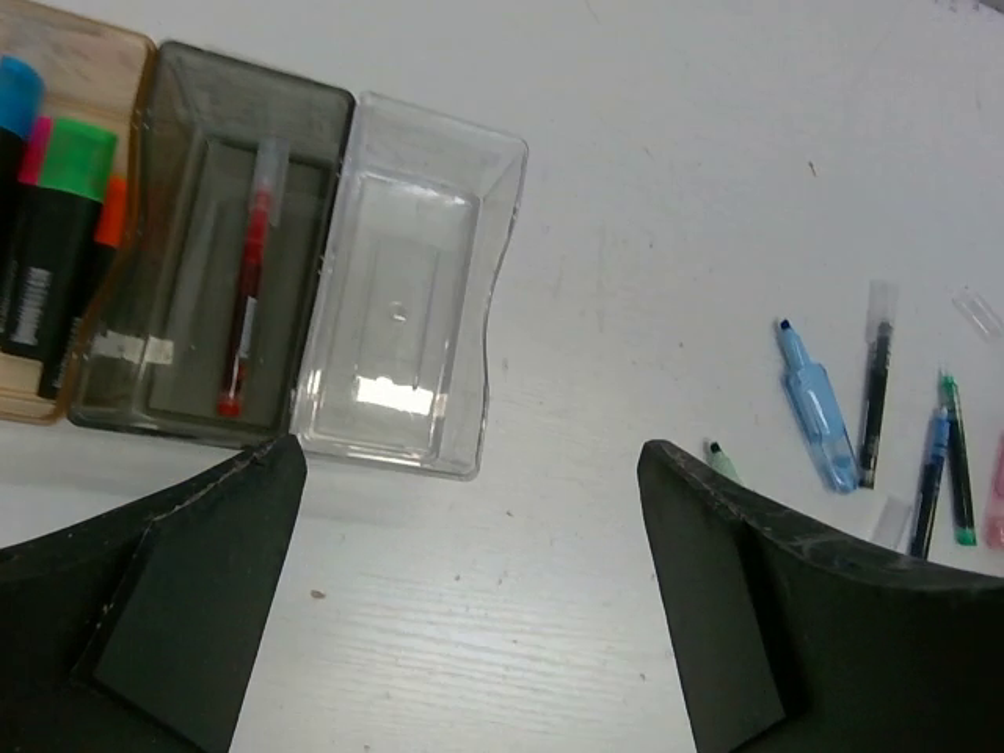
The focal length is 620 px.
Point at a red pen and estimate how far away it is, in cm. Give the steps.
Location: (273, 149)
Endpoints: (232, 416), (275, 138)
Size in pixels = √((275 - 232)² + (416 - 138)²) = 281 px
Physical size ≈ 14.1 cm
Distance from the camera = focal length · physical size / size in pixels = 620 · 14.1 / 281 = 31.1 cm
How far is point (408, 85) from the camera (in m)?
0.34
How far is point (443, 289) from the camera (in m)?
0.34
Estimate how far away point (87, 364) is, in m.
0.26
